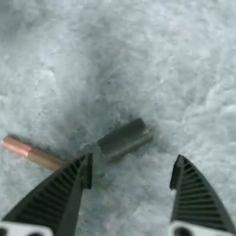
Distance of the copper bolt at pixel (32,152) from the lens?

16.1 cm

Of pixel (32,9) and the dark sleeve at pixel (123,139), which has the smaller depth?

the dark sleeve at pixel (123,139)

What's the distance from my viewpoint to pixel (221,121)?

15.0 cm

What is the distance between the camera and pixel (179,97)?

16.0 cm

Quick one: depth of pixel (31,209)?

8.2 cm

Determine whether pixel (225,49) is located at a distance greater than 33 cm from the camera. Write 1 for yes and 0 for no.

0

